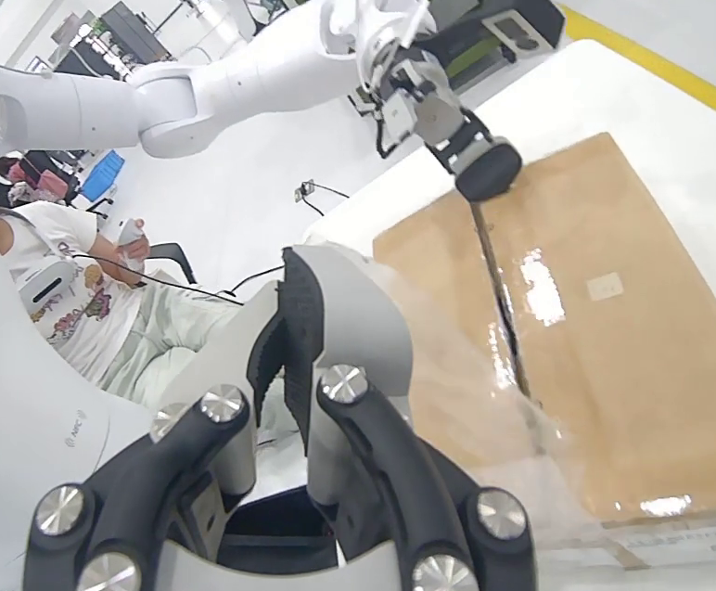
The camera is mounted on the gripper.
The estimated depth of the spot at pixel (644, 224) from the camera is 0.341 m.
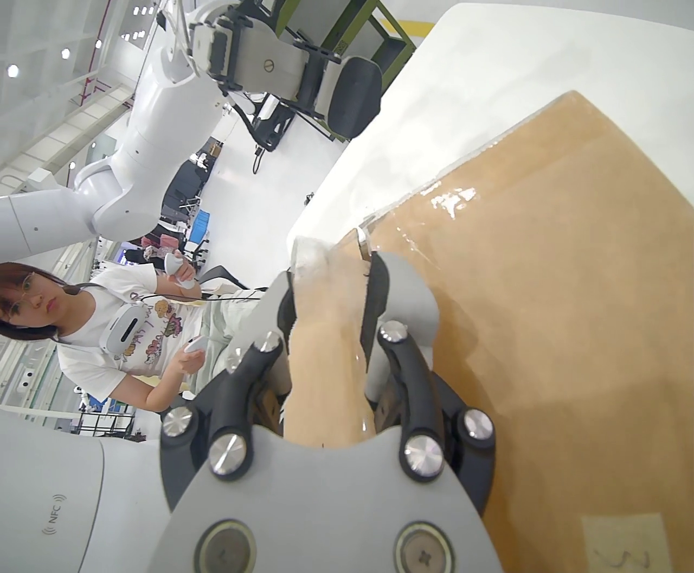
The estimated depth of the spot at pixel (461, 415) from the camera is 0.065 m.
